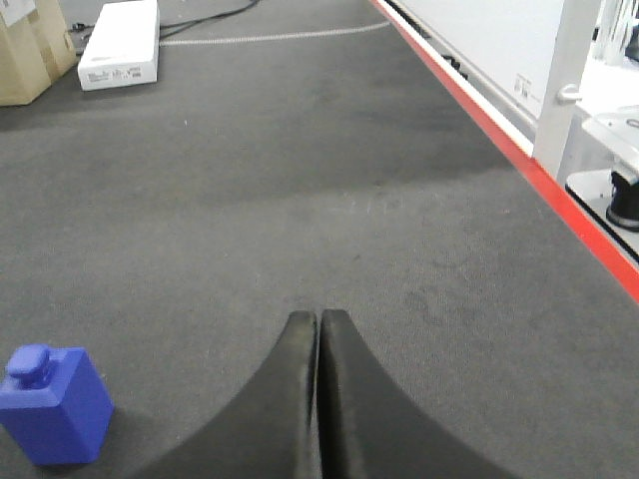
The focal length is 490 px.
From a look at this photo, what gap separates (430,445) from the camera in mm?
70

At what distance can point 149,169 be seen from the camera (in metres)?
0.686

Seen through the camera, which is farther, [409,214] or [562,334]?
[409,214]

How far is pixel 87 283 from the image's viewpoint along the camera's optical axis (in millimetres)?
497

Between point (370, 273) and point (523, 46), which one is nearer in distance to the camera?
point (370, 273)

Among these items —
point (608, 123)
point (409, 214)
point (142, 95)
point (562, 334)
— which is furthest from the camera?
point (608, 123)

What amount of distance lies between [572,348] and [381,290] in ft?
0.536

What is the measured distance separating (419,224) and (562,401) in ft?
0.778

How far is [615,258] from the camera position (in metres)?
0.488

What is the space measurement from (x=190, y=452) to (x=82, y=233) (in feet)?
1.845

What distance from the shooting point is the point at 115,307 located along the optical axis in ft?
1.533

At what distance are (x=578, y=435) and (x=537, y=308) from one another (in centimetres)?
12.0

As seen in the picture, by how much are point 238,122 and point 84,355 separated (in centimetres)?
53.1

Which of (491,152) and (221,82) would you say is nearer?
(491,152)

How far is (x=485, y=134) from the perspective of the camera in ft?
2.370

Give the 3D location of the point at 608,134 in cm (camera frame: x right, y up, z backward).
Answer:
(73.5, 22.7, -126.7)

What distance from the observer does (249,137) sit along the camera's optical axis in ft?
2.480

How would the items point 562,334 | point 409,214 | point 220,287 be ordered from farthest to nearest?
1. point 409,214
2. point 220,287
3. point 562,334

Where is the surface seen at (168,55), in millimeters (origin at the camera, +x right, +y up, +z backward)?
(-338, 378, -1115)

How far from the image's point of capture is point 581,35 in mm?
568

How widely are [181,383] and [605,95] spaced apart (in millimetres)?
1665

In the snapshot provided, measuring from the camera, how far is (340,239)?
0.535 metres

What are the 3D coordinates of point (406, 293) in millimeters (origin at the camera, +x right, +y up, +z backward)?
(82, -66, -462)
